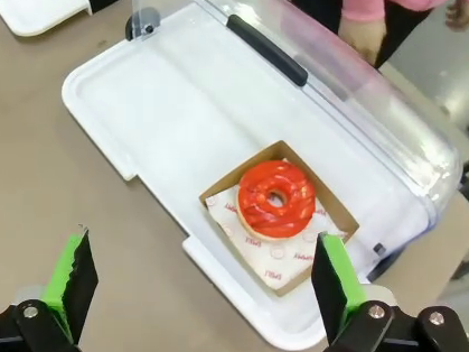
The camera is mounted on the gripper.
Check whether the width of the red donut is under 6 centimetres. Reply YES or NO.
NO
